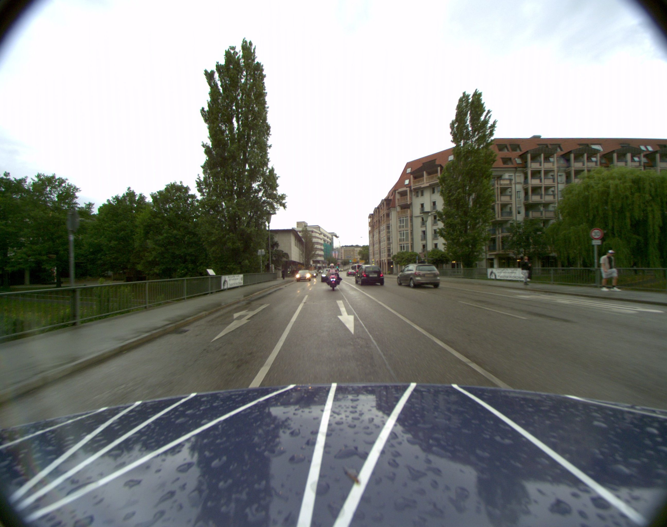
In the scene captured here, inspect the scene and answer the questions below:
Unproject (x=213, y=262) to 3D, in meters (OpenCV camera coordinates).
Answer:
(-15.21, -0.43, 29.34)

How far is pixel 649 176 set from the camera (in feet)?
85.8

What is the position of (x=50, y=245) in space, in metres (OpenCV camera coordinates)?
(-33.69, -2.39, 27.75)

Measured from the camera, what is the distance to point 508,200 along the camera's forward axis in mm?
38877

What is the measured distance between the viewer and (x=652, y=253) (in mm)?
26913

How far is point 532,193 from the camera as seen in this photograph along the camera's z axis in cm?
3907

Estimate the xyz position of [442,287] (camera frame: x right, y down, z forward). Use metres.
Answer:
(6.10, 1.17, 13.23)

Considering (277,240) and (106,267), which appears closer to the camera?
(106,267)

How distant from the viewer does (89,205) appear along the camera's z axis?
34070 mm

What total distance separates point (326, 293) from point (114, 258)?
2946 cm

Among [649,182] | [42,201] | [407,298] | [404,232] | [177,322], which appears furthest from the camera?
[404,232]

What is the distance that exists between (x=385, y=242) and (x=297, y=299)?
156 ft

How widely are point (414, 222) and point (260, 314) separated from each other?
4569 centimetres

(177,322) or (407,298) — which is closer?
(177,322)

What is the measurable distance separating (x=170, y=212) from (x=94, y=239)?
9.86m

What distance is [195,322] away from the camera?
23.4 ft

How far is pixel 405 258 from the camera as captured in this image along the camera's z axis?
1720 inches

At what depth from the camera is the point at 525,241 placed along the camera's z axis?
3251 centimetres

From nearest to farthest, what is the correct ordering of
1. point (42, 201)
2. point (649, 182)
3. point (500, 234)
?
point (649, 182), point (42, 201), point (500, 234)

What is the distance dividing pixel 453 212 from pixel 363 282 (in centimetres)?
2203

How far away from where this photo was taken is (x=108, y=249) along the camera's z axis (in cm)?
2760

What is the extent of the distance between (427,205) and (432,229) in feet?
15.6
